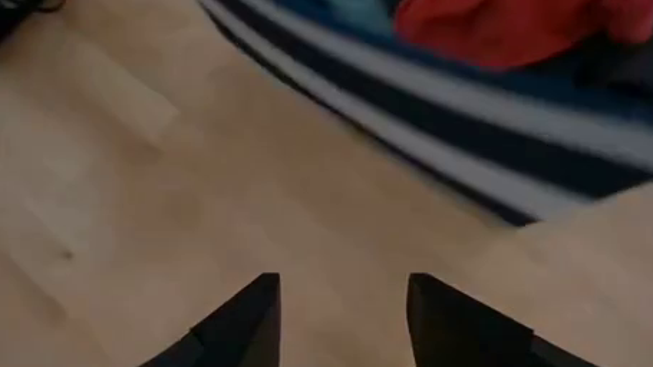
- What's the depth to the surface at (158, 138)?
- About 46.7 centimetres.
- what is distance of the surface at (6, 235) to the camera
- About 44.3 centimetres.
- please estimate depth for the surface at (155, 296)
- About 41.8 centimetres.
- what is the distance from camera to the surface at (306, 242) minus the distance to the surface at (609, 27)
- About 17.8 centimetres.
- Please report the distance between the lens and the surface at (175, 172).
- About 45.5 centimetres.
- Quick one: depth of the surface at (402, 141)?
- About 35.5 centimetres.
